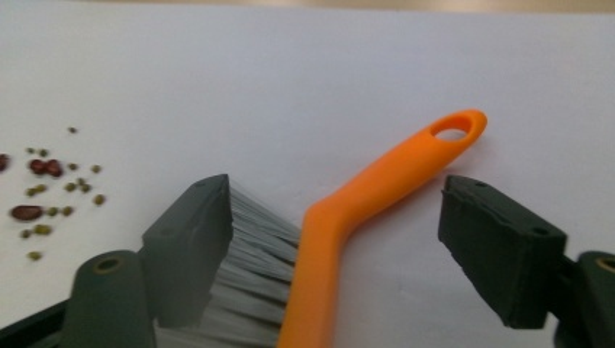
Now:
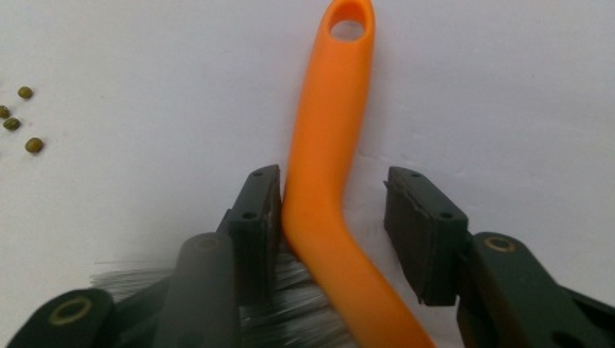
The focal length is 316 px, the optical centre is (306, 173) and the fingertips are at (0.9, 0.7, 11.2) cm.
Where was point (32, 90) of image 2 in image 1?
[101, 167]
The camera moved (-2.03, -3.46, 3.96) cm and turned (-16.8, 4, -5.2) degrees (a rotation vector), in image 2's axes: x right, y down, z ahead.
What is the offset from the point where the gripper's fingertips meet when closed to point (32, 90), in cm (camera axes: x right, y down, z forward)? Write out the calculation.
Same point in image 1: (101, 167)
Lens distortion: small
With the camera's turn undone = (101, 167) rotated by (16.8, -4, 5.2) degrees = (60, 46)
Shift in y = 46 - 90 = -44 px
Pixels from centre = 46 - 173 = -127 px
Depth = (focal length * move down - pixels from centre * move ahead) / shift = (316 * (-3.46) - (-127) * 3.96) / (-44) = (-1093.36 - (-502.92)) / (-44) = -590.44 / (-44) = 13.4 cm
Right of the camera: about -11.8 cm
Down from the camera: about -3.5 cm
Offset = (right, down, depth) - fingertips = (-11.8, -3.5, 13.4) - (0.9, 0.7, 11.2) = (-12.7, -4.2, 2.2) cm
Between the fingers? no
